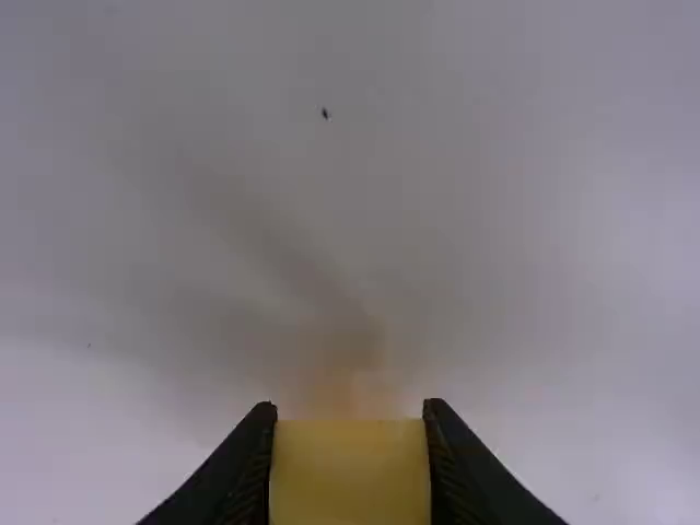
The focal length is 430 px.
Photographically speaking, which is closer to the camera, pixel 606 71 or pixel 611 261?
pixel 606 71

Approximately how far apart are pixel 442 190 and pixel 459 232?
10 millimetres

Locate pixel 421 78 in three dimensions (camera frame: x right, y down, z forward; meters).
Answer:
(0.011, -0.031, 0.070)

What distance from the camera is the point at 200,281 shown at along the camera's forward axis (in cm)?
9.1

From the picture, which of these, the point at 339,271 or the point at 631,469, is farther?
the point at 631,469

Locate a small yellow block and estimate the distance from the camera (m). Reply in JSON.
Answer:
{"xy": [350, 474], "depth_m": 0.083}

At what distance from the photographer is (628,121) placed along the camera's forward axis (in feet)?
0.246

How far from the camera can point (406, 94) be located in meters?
0.071

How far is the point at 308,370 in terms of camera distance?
0.106 m

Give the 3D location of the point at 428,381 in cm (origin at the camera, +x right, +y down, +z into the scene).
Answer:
(2.0, 2.9, 11.0)

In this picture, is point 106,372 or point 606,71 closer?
point 606,71

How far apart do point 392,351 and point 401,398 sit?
0.057 ft

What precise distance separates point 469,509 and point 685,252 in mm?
73

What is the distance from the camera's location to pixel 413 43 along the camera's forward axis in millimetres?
67

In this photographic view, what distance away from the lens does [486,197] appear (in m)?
0.082

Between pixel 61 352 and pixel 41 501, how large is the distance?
0.071 meters

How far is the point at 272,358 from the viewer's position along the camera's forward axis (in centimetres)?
10.3

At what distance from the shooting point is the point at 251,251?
0.285ft
